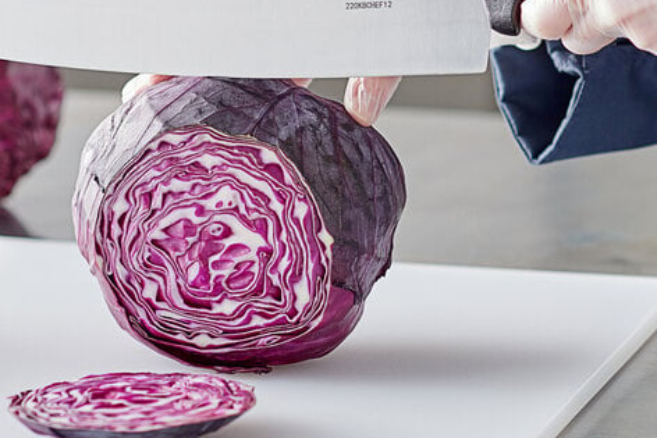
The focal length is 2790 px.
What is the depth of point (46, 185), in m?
1.65
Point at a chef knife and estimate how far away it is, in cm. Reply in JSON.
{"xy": [251, 21], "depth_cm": 136.8}
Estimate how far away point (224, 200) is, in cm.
130.2
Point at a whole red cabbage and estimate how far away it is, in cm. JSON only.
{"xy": [235, 220], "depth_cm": 130.1}
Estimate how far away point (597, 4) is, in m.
1.37
